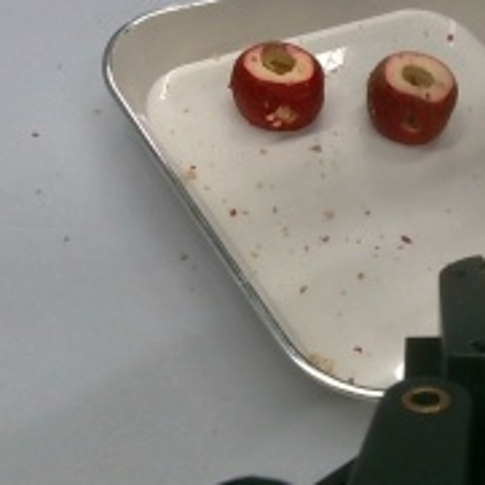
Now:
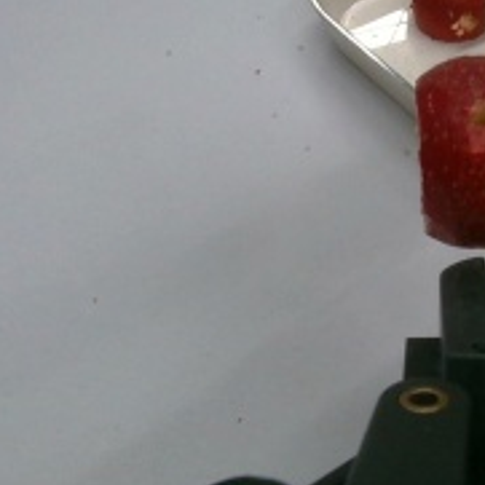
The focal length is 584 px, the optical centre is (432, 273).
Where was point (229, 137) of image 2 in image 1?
out of view
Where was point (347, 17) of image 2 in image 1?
[159, 84]
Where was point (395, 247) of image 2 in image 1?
[134, 376]
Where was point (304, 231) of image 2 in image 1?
[28, 346]
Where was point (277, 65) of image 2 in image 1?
[62, 130]
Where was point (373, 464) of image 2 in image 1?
on the gripper
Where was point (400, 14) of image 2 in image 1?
[224, 89]
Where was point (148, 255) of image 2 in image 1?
out of view
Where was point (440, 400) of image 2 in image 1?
on the gripper
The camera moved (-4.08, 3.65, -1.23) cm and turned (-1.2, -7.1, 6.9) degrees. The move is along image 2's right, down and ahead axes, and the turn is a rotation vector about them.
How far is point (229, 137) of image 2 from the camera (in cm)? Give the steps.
In image 1: out of view, so can't triangulate
Depth by eye ≈ 17.9 cm
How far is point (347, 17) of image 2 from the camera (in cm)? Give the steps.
In image 1: (159, 84)
Lens distortion: small
Without the rotation = (159, 84) rotated by (1.2, 7.1, -6.9) degrees = (221, 109)
Parallax in x = 221 - 347 = -126 px
Pixels from centre = 221 - 432 = -211 px
Depth = (focal length × move right - pixels from centre × move ahead) / parallax = (584 × (-4.08) - (-211) × (-1.23)) / (-126) = (-2382.72 - 259.53) / (-126) = -2642.25 / (-126) = 21.0 cm
